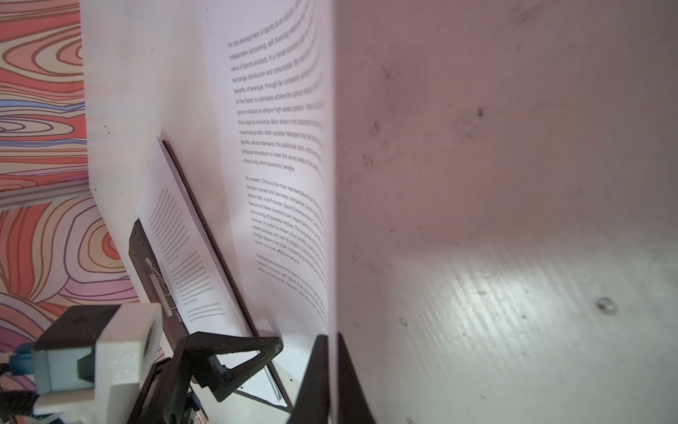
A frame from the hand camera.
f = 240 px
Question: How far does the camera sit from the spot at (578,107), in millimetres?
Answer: 70 millimetres

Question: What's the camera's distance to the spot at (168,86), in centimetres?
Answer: 22.4 centimetres

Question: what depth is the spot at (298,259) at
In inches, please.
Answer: 6.8 inches

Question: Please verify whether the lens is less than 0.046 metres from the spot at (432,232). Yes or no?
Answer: no

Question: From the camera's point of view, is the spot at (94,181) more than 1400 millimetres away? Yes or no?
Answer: no

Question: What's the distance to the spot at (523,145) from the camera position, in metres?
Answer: 0.080 metres

